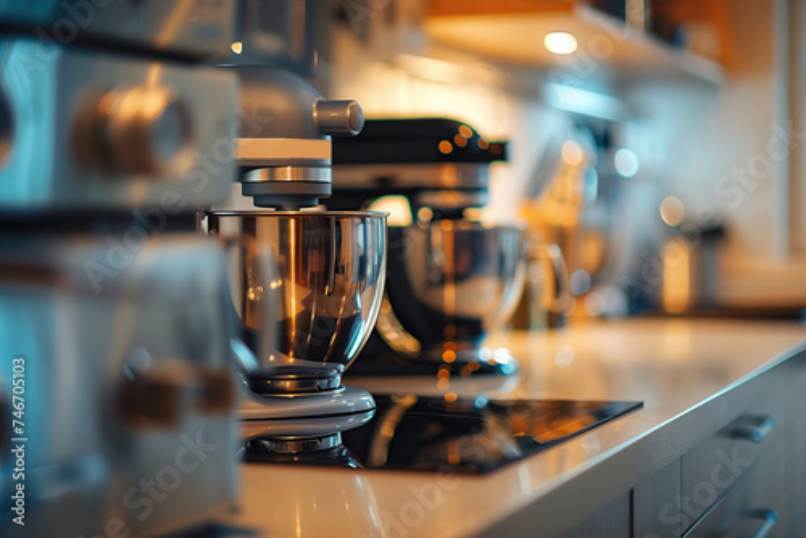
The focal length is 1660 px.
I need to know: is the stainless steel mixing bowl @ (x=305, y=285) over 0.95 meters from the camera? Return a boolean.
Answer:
true
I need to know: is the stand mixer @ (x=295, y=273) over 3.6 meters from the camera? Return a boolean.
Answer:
false
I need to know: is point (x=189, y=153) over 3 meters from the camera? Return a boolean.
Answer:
false
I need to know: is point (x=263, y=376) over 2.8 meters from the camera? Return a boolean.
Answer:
false
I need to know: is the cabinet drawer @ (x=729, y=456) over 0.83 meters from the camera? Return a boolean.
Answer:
true
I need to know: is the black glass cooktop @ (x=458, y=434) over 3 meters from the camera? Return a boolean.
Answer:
false
